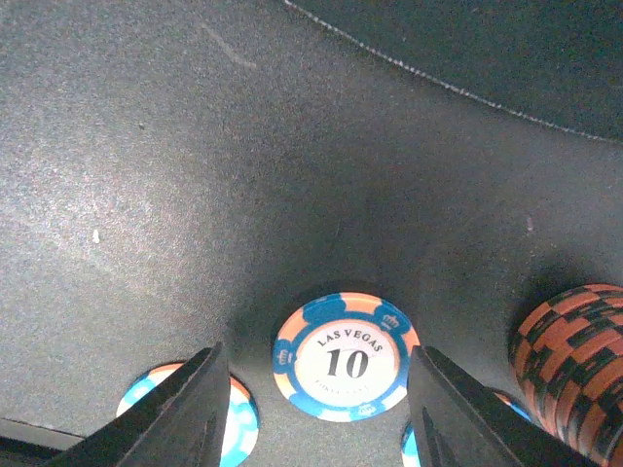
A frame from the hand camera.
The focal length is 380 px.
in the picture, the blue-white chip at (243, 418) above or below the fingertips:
Below
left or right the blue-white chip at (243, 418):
Left
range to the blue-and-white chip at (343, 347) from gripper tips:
0.009 m
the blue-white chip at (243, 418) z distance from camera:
0.107 m
